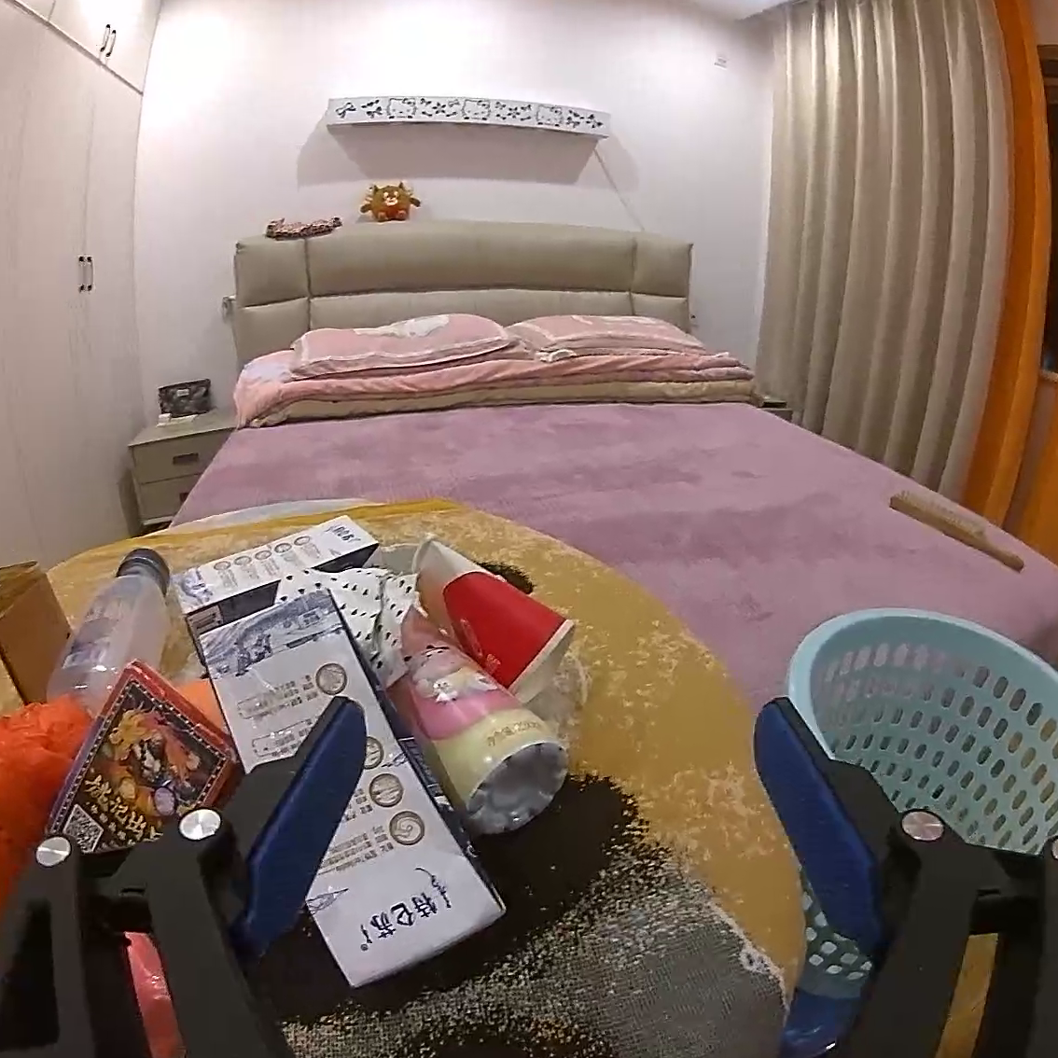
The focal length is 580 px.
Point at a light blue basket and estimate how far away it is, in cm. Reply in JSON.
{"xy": [963, 723], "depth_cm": 39.2}
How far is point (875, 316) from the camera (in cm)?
186.0
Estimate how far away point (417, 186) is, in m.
1.91
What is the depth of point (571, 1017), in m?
0.14
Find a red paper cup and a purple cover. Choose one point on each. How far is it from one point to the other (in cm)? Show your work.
Red paper cup: pixel (511, 634), depth ≈ 24.6 cm
Purple cover: pixel (760, 530), depth ≈ 94.5 cm
Offset across the image ≈ 36.4 cm
Depth offset = 94.5 - 24.6 = 69.9 cm
Total distance = √(offset across the image² + depth offset²) = √(36.4² + 69.9²) = 78.8 cm
